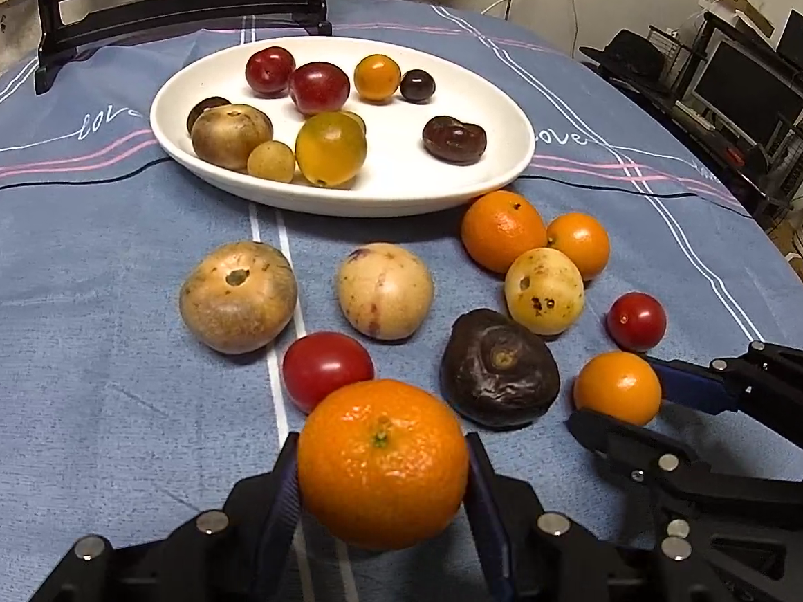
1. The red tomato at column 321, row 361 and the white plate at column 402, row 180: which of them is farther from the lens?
the white plate
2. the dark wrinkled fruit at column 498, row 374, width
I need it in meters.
0.045 m
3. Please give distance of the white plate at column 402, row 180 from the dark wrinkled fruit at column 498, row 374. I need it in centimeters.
14.0 cm
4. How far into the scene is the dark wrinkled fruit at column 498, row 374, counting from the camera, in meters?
0.147 m
